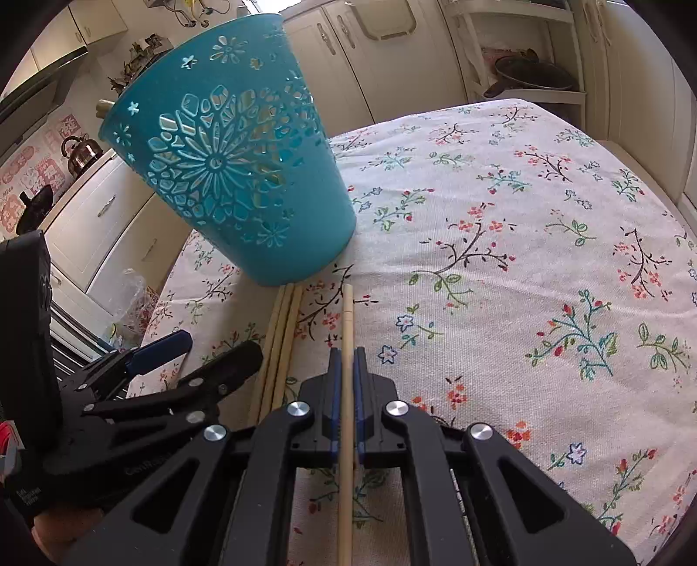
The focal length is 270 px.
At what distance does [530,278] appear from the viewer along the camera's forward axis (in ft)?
0.38

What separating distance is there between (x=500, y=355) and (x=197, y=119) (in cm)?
16.9

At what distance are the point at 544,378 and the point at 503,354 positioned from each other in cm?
2.3

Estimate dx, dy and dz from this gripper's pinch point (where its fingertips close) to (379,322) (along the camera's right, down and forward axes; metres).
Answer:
(0.015, -0.021, 0.009)

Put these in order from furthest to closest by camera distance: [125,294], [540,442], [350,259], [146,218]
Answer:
[146,218] > [125,294] > [350,259] > [540,442]

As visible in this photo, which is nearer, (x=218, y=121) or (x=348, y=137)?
(x=218, y=121)

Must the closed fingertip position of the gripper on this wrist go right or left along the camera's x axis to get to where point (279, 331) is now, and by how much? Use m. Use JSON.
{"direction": "left", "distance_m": 0.042}

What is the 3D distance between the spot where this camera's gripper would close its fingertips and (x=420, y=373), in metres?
0.04

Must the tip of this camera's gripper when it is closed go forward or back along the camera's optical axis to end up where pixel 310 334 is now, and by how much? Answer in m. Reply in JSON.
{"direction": "forward", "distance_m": 0.023}

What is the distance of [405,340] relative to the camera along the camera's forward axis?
126mm

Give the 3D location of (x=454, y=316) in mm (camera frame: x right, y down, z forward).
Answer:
(52, 12, 124)

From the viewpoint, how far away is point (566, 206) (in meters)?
0.13

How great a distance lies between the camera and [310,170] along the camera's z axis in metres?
0.14

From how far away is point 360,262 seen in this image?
170 mm

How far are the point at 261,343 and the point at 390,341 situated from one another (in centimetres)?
8.3

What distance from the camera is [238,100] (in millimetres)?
88

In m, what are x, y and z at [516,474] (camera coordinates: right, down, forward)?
(0.044, 0.047, 0.047)

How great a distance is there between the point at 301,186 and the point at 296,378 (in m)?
0.10

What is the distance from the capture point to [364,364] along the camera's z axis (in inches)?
4.20

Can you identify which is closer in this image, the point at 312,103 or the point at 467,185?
the point at 312,103

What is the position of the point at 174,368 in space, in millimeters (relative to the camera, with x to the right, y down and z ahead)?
(-142, 63, 178)

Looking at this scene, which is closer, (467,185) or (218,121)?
(218,121)

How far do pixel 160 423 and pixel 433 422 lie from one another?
9.4cm

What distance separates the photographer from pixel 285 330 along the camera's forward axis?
15.7cm

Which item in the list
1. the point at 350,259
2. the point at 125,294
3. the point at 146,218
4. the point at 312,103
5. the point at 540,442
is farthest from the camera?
the point at 146,218

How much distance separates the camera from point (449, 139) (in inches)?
8.80

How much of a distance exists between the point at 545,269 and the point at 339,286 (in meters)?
0.12
